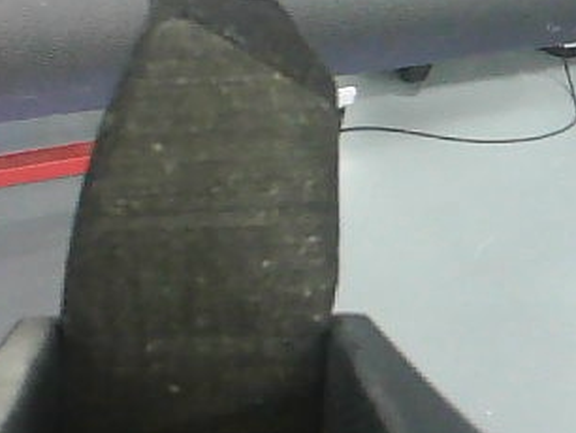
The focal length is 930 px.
From the look of it, the point at (462, 268) is 1.9m from the camera.
Between the point at (189, 40) and the point at (462, 343), the one more in the foreground is the point at (189, 40).
The z-distance from the camera to the point at (505, 288) is 1.8m.
The point at (558, 117) appears at a camera distance of 2.4m.
The distance between the lens and the point at (351, 285) is 1.7m.
In this image, the depth of the point at (467, 176) is roughly 2.1m.
